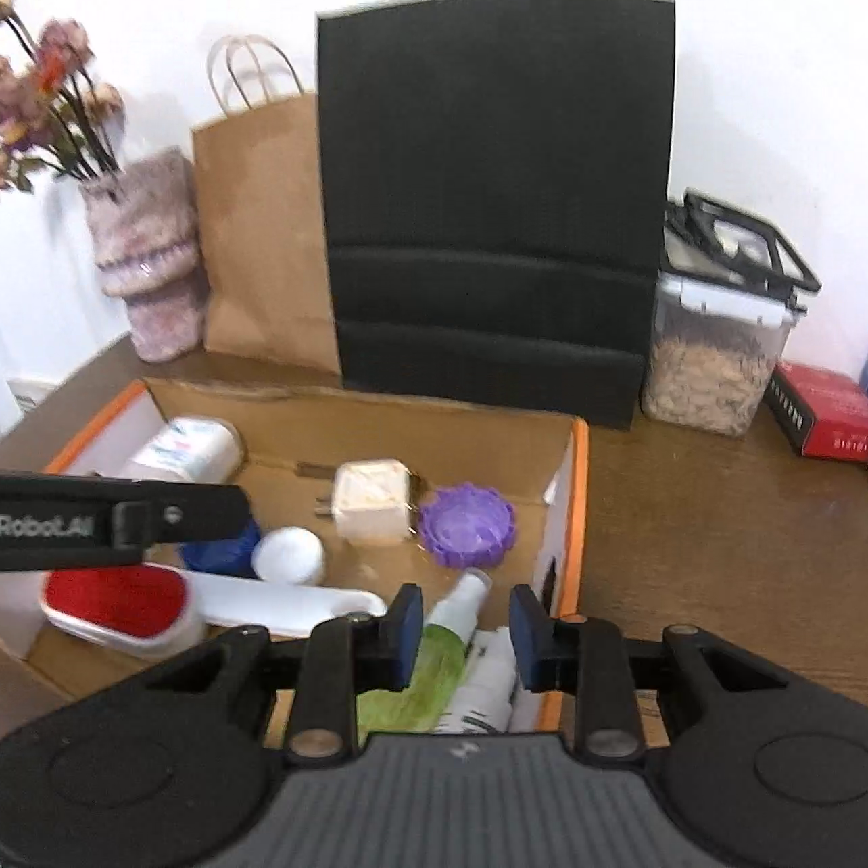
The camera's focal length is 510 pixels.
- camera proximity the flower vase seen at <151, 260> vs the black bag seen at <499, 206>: the black bag
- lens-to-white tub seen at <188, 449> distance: 308 mm
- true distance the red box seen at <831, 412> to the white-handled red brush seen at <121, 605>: 516 mm
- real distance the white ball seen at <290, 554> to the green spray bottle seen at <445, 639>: 109 mm
